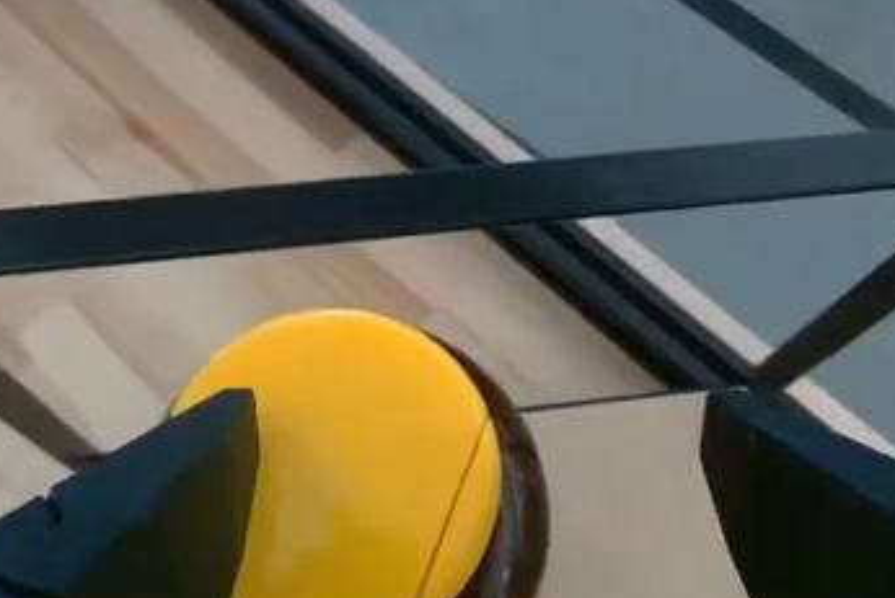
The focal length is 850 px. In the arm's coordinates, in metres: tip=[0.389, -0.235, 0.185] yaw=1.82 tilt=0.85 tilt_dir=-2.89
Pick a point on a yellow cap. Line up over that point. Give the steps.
Yellow cap: at (340, 485)
Spot straight below the gripper: (484, 439)
Offset right in the image ≈ -0.020 m
Offset up in the image ≈ -0.006 m
Image right, in the arm's axes = (cos(yaw), sin(yaw)) = (cos(1.82), sin(1.82)) = (-0.247, 0.969)
Image up, in the arm's axes = (-sin(yaw), cos(yaw)) = (-0.969, -0.247)
Move = offset right × image right + offset up × image up = -0.020 × (-0.247, 0.969) + (-0.006) × (-0.969, -0.247) = (0.011, -0.018) m
Target = tip + move = (0.389, -0.235) + (0.011, -0.018) = (0.400, -0.253) m
Distance to move = √(0.011² + (-0.018)²) = 0.021 m
Lined up before the move (within 0.02 m)? 0.021 ≥ 0.02, so no
